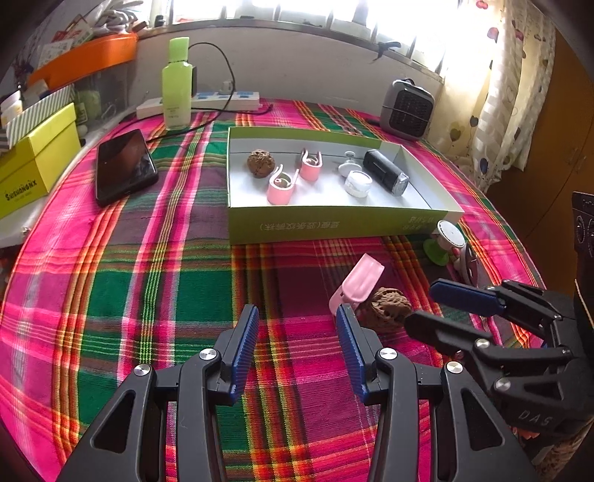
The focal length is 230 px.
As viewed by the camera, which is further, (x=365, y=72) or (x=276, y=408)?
(x=365, y=72)

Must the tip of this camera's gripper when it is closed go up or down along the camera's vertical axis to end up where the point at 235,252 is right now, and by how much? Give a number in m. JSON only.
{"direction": "up", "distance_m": 0.035}

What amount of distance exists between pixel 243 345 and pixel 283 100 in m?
0.544

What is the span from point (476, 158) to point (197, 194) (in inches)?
28.53

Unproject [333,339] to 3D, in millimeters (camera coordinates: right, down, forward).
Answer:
(22, 54, 132)

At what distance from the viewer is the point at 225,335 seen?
9.0 centimetres

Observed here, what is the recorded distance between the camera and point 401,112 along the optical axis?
0.385m

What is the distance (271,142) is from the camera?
245mm

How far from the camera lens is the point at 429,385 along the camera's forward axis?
6.0cm

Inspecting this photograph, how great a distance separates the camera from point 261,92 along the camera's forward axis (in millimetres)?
499

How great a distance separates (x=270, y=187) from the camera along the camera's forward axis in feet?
0.614

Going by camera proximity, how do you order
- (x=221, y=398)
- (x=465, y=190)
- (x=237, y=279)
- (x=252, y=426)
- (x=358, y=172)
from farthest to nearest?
(x=465, y=190), (x=358, y=172), (x=237, y=279), (x=252, y=426), (x=221, y=398)

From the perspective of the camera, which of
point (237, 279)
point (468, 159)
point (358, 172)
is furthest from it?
point (468, 159)

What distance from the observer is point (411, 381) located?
6.0cm

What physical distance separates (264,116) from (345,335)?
38.8 cm

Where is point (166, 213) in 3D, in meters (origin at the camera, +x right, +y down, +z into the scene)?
(-0.113, -0.034, 0.173)

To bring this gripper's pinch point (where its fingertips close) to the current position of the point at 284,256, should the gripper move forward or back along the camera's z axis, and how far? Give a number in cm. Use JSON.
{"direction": "forward", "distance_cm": 3.4}

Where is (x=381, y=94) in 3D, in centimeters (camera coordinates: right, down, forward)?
(25.9, -48.6, 54.7)

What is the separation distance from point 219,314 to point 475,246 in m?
0.294

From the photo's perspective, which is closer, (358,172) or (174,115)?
(358,172)

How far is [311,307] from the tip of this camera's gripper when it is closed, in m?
0.016

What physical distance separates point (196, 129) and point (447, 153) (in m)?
0.773

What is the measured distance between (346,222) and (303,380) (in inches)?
4.52

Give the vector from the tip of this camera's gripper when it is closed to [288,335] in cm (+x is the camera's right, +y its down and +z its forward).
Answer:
(-0.5, 1.5, -0.1)

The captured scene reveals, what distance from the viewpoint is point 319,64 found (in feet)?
1.514

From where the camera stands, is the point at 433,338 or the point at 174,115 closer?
the point at 433,338

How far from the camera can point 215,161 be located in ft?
0.751
